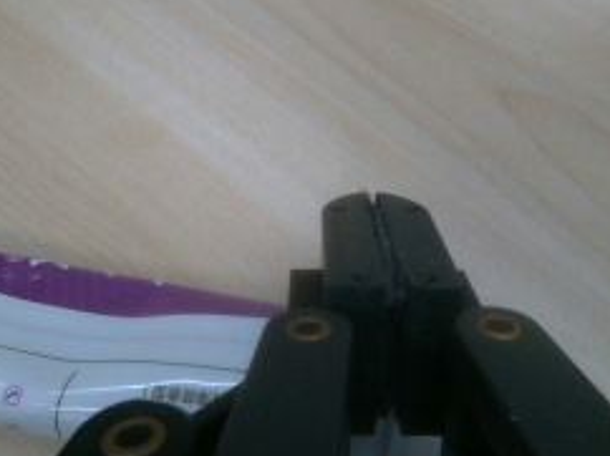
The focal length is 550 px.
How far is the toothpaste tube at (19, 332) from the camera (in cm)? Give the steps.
Physical size ≈ 3.0 cm
Edge pixels: (2, 424), (33, 261)
Size in pixels = √((33 - 2)² + (424 - 261)²) = 166 px
Depth = focal length · physical size / size in pixels = 550 · 3.0 / 166 = 9.9 cm
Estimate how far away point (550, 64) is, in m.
0.15
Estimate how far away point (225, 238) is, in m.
0.14
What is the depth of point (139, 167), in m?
0.15
